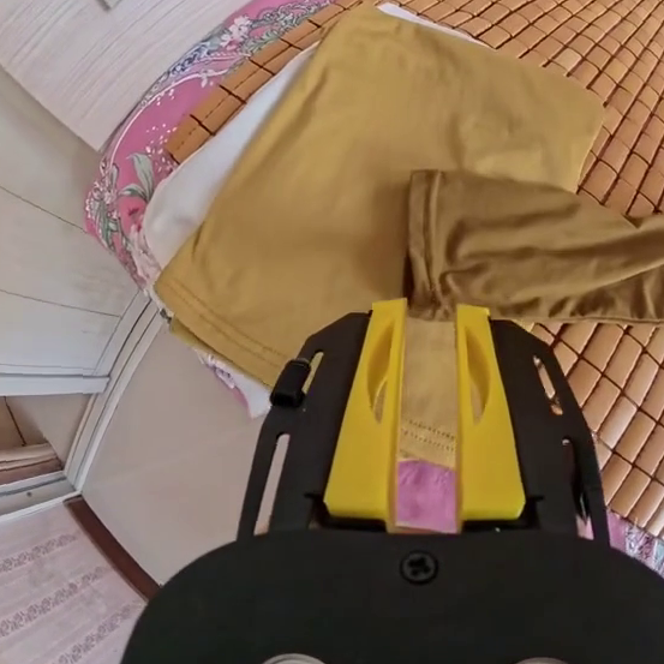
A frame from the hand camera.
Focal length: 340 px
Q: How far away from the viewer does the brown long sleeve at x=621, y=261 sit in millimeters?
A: 227 millimetres.
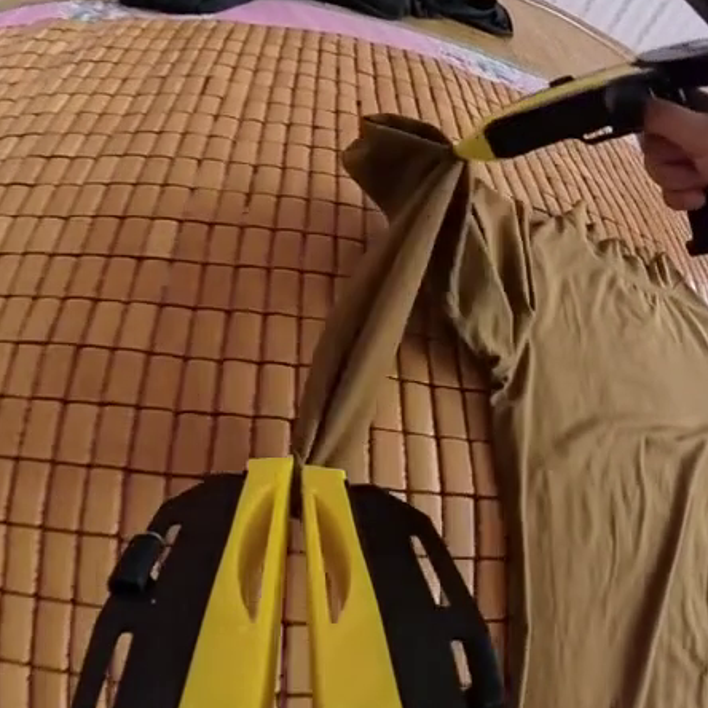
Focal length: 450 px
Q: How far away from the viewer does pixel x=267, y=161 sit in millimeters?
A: 485 millimetres.
